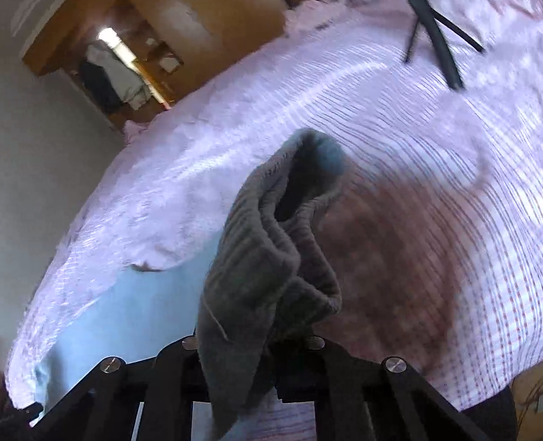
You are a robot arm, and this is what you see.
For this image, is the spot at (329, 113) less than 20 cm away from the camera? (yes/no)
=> no
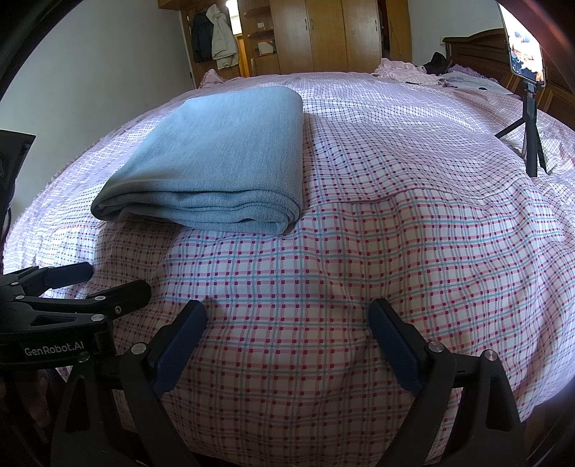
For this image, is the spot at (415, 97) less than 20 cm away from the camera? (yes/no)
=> no
